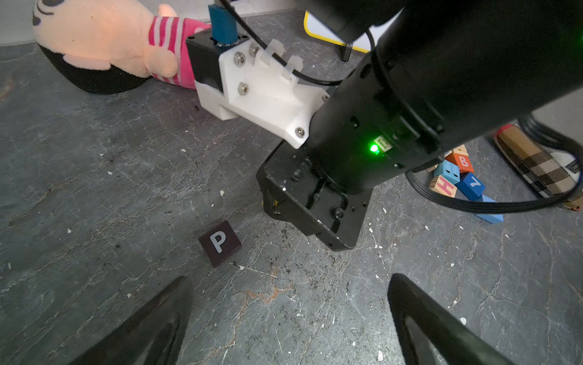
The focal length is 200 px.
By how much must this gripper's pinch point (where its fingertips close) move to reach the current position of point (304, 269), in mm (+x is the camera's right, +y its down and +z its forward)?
(14, 43, 118)

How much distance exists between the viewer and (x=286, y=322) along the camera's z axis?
18.8cm

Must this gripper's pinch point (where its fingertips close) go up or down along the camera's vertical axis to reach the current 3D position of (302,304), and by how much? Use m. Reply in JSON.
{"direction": "down", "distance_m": 0.068}

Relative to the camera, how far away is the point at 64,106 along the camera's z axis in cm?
23.3

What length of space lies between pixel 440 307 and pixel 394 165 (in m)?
0.05

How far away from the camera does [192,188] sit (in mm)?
225

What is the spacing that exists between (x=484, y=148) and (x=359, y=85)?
44.6 cm

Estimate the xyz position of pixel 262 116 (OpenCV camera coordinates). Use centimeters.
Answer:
(-1.7, -3.1, 12.0)

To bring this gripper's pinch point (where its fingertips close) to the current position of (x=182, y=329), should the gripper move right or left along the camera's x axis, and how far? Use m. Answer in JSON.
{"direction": "left", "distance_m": 0.047}

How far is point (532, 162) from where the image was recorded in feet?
1.13

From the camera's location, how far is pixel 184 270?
0.618 ft

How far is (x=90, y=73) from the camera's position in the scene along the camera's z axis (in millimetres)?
206

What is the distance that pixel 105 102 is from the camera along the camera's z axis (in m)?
0.25

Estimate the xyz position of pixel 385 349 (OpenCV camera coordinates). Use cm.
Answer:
(9.1, 15.9, 19.7)

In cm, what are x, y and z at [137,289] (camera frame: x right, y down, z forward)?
(-13.2, 9.3, 17.4)

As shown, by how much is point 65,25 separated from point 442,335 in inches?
13.03

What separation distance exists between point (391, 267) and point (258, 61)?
24.2cm

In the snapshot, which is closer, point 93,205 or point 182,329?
point 182,329

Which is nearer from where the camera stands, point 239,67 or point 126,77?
point 239,67

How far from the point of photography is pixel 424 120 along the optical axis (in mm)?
74

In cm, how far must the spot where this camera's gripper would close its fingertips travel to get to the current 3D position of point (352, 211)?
5.2

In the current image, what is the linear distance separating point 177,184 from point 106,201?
64 millimetres

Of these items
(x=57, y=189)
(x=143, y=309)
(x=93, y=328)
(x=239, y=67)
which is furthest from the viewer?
(x=57, y=189)

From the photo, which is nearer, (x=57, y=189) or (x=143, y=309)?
(x=143, y=309)

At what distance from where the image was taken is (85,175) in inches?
8.09

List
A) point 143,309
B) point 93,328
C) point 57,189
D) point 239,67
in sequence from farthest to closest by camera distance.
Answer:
point 57,189, point 93,328, point 239,67, point 143,309

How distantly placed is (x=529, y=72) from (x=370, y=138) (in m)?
0.05
